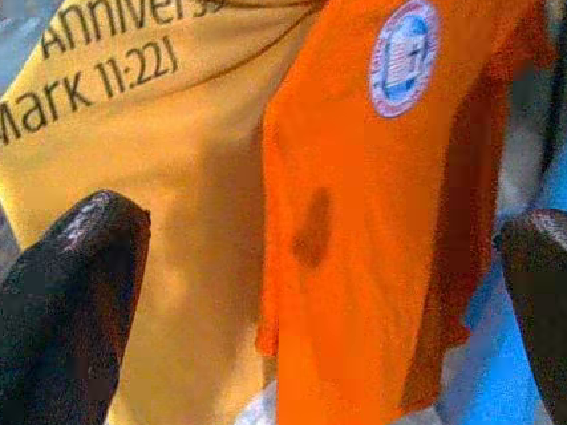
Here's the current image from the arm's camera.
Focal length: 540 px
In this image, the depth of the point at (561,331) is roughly 8 cm.
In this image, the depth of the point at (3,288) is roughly 7 cm.
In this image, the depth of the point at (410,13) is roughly 31 cm.
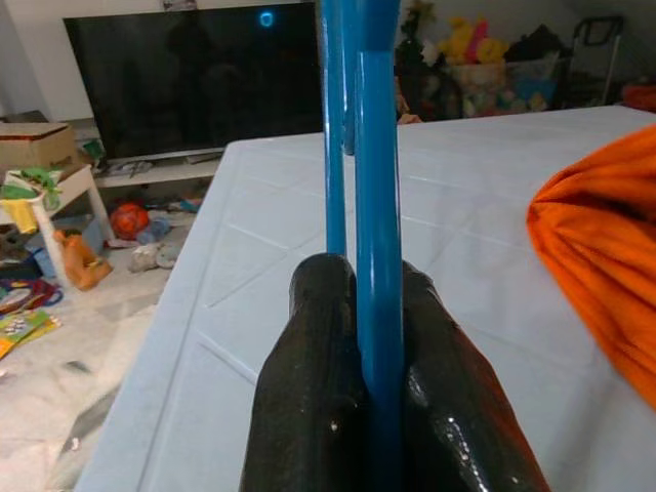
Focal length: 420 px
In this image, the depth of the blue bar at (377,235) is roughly 6 cm.
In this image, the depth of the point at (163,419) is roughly 19 cm.
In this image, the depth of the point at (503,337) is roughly 23 cm.
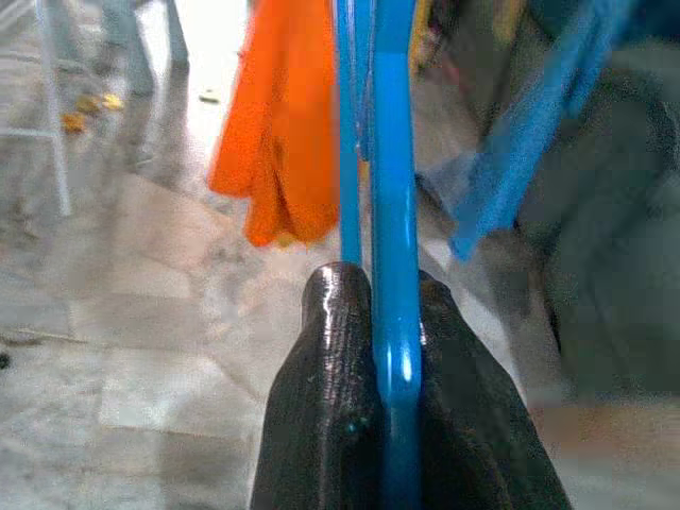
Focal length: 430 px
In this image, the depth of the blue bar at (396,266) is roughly 6 cm.
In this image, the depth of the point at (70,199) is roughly 101 cm.
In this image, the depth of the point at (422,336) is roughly 7 cm.
